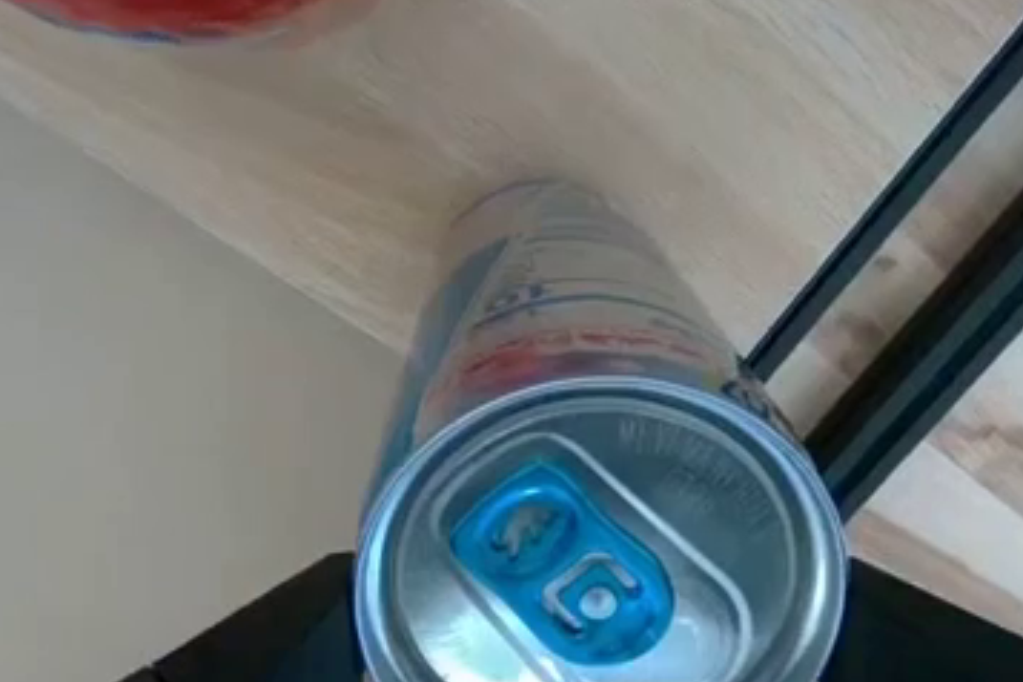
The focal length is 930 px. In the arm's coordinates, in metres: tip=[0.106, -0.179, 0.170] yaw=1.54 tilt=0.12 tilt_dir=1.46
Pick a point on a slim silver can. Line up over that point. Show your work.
Slim silver can: at (600, 560)
Going straight down, the gripper lands at: (600, 596)
Gap right in the picture ≈ -0.002 m
Gap up in the picture ≈ 0.011 m
Picture right, in the arm's axes = (cos(yaw), sin(yaw)) = (cos(1.54), sin(1.54)) = (0.031, 1.000)
Picture up, in the arm's axes = (-sin(yaw), cos(yaw)) = (-1.000, 0.031)
Move = gap right × picture right + gap up × picture up = -0.002 × (0.031, 1.000) + 0.011 × (-1.000, 0.031) = (-0.011, -0.002) m
Target = tip + move = (0.106, -0.179) + (-0.011, -0.002) = (0.095, -0.181) m
Length of the move = √((-0.011)² + (-0.002)²) = 0.011 m
Lined up before the move (within 0.02 m)? 0.011 < 0.02, so yes
